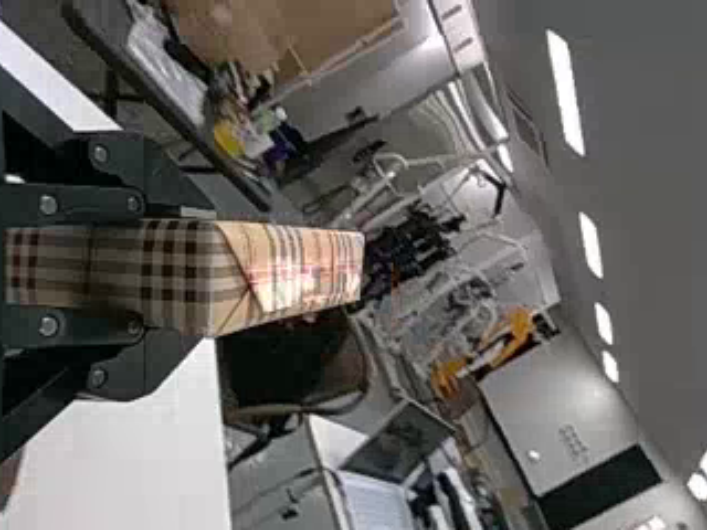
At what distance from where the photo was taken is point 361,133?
478.0 centimetres

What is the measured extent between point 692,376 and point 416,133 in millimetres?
3923

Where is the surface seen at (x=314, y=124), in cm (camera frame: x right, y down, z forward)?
(-44.5, -168.0, 581.4)

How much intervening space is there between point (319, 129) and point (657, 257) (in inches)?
155.79

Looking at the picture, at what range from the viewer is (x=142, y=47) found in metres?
1.331

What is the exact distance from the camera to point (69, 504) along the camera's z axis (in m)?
0.427

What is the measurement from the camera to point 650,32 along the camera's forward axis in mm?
2441

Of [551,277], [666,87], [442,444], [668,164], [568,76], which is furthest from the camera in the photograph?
[551,277]

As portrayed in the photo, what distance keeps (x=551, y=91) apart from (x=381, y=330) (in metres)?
2.841

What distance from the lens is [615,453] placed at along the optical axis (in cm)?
855.2

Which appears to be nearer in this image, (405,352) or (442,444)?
(442,444)

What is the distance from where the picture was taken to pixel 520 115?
17.513 feet

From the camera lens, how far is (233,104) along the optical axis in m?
1.636

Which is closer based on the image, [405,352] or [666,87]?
[666,87]

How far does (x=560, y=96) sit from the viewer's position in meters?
3.998

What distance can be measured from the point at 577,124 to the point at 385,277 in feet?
7.269

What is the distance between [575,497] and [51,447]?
1020.9cm

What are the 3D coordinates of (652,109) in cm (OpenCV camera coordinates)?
(189.4, -99.0, 282.6)

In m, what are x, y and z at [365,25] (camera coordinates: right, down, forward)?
(0.098, -1.812, 3.611)

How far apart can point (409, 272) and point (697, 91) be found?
2.081 meters

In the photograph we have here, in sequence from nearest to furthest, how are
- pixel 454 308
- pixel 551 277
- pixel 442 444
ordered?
pixel 442 444 → pixel 454 308 → pixel 551 277

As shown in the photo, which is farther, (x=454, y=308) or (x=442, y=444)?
(x=454, y=308)

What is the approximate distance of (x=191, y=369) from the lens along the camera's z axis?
0.663 meters
